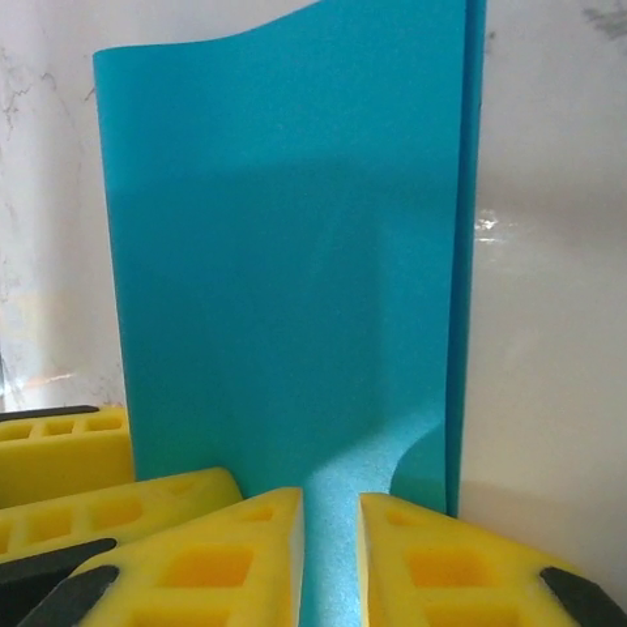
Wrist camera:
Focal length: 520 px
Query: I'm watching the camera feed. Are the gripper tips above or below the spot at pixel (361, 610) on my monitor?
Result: The gripper tips appear above the spot at pixel (361, 610) in the picture.
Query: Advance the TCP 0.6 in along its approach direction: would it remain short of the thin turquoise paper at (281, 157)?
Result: Yes
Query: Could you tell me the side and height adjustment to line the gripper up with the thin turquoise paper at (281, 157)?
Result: Adjust 0.4 in left and 2.3 in up.
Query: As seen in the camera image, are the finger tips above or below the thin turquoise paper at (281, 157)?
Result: In the camera image, the finger tips are below the thin turquoise paper at (281, 157).
